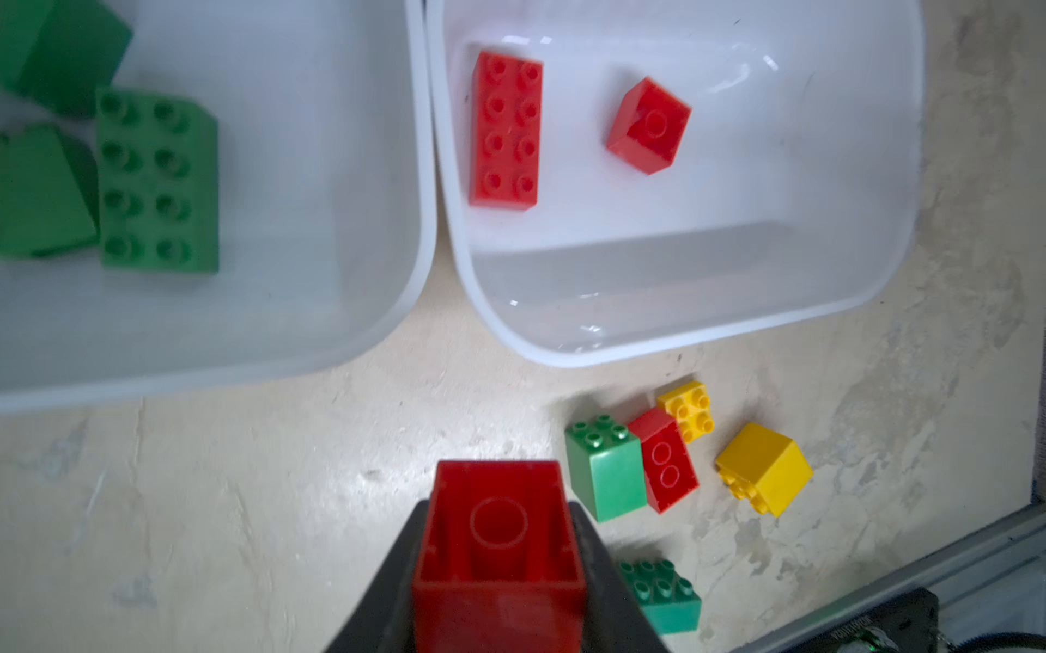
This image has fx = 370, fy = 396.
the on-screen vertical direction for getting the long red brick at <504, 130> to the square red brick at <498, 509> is down
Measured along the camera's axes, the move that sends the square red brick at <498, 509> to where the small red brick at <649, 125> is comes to 0.078 m to the right, 0.138 m up and 0.105 m forward.
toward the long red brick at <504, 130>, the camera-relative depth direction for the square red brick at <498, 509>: farther
